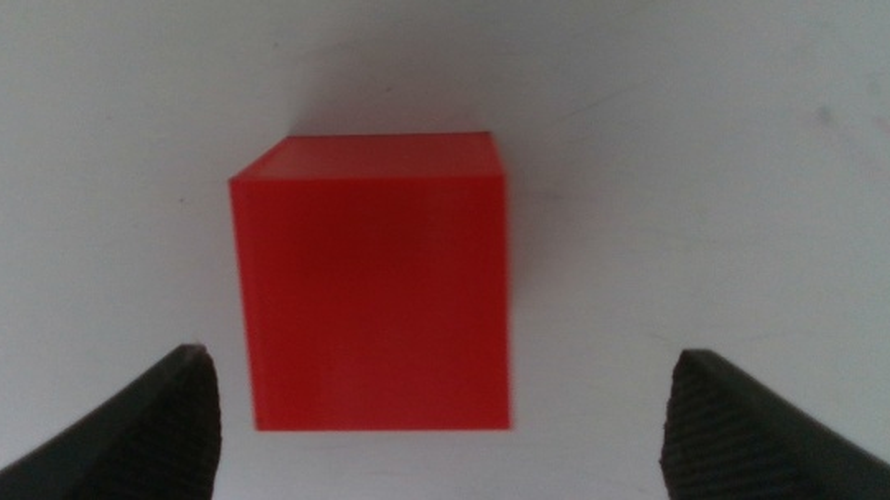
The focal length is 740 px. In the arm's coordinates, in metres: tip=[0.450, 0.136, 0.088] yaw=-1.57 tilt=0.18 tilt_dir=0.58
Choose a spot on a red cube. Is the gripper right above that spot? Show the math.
Red cube: at (374, 282)
Spot straight below the gripper: (449, 341)
Offset right in the picture: about -0.014 m
Offset up in the picture: about 0.012 m
Picture right, in the arm's axes = (cos(yaw), sin(yaw)) = (cos(-1.57), sin(-1.57)) = (0.001, -1.000)
Picture up, in the arm's axes = (-sin(yaw), cos(yaw)) = (1.000, 0.001)
Move = offset right * picture right + offset up * picture up = -0.014 * (0.001, -1.000) + 0.012 * (1.000, 0.001) = (0.012, 0.014) m
Target = tip + move = (0.450, 0.136) + (0.012, 0.014) = (0.462, 0.150) m
Length of the move = sqrt(0.012^2 + 0.014^2) = 0.018 m
Lined up (within 0.02 m)? 0.018 < 0.02, so yes
